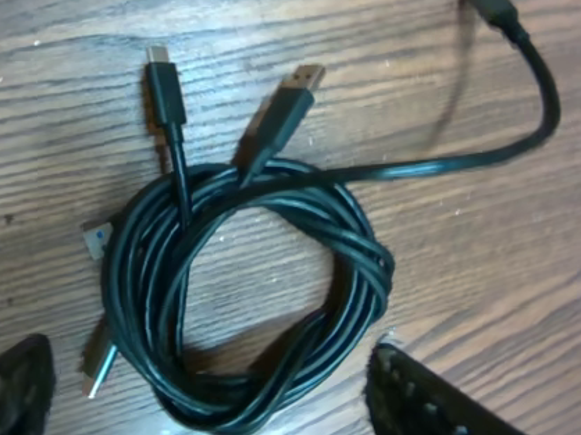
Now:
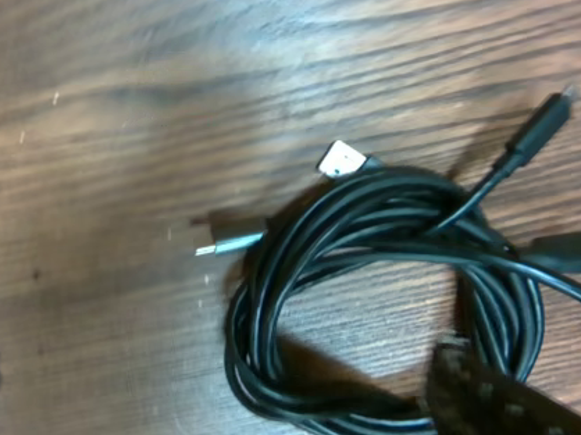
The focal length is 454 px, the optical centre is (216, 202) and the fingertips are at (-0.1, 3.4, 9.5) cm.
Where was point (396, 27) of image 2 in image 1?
out of view
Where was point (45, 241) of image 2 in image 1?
[19, 182]
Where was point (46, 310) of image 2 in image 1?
[17, 255]
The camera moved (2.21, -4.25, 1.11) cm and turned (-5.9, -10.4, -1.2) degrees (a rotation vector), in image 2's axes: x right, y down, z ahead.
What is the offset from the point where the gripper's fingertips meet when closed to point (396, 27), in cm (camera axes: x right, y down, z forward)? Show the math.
In image 1: out of view, so can't triangulate
Estimated depth ≈ 15.7 cm
Right of the camera = (x - centre x) * depth / focal length = (396 - 216) * 15.7 / 454 = 6.2 cm
Down from the camera = (y - centre y) * depth / focal length = (27 - 202) * 15.7 / 454 = -6.1 cm
Offset = (right, down, depth) - fingertips = (6.2, -6.1, 15.7) - (-0.1, 3.4, 9.5) = (6.3, -9.5, 6.2) cm
Between the fingers? no
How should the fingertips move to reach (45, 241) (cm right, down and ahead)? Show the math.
In image 1: (19, 182)
Lens distortion: small
With the camera's turn undone = (19, 182) rotated by (5.9, 10.4, 1.2) degrees = (110, 134)
Shift in y = 134 - 241 = -107 px
Pixels from centre = 134 - 202 = -68 px
Depth = (focal length * move down - pixels from centre * move ahead) / shift = (454 * (-4.25) - (-68) * 1.11) / (-107) = (-1929.5 - (-75.48)) / (-107) = -1854.02 / (-107) = 17.3 cm
Right of the camera = (x - centre x) * depth / focal length = (45 - 216) * 17.3 / 454 = -6.5 cm
Down from the camera = (y - centre y) * depth / focal length = (241 - 202) * 17.3 / 454 = 1.5 cm
Offset = (right, down, depth) - fingertips = (-6.5, 1.5, 17.3) - (-0.1, 3.4, 9.5) = (-6.4, -1.9, 7.8) cm
Between the fingers? no
